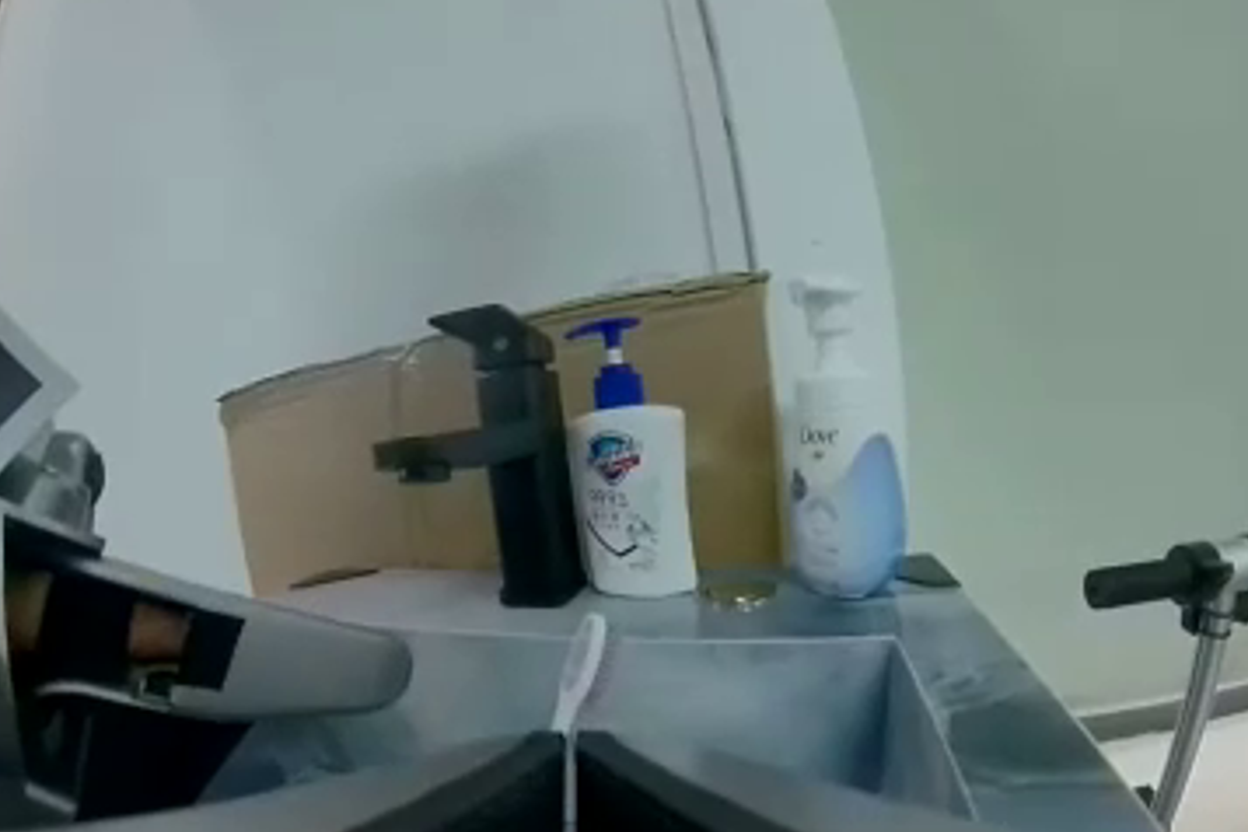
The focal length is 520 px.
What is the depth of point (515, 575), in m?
0.327
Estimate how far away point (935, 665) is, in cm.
18.4
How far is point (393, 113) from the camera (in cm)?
46.7
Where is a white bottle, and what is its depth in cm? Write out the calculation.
Position in the image: (624, 449)
Edge pixels: (570, 463), (682, 453)
Apparent size = sqrt((682 - 570)^2 + (463 - 453)^2) = 112 px
Real size: about 6.8 cm
Distance from the camera = focal length * real size / apparent size = 520 * 6.8 / 112 = 31.6 cm
